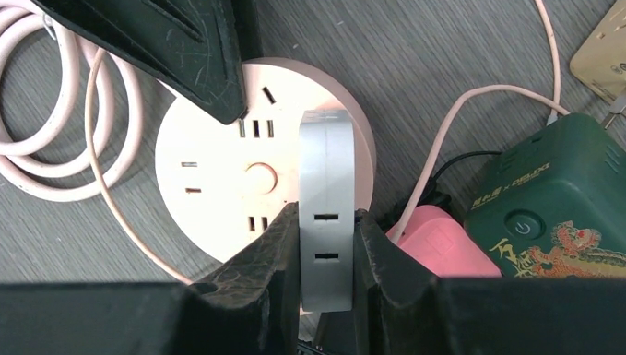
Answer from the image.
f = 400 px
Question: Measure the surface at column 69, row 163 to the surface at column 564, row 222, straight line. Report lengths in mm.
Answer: Approximately 239 millimeters.

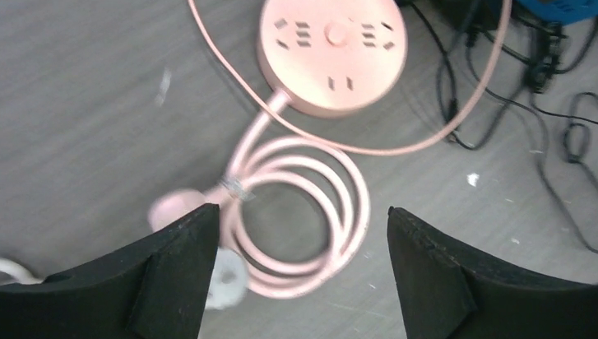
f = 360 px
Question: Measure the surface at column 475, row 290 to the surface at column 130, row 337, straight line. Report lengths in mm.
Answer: Approximately 72 millimeters.

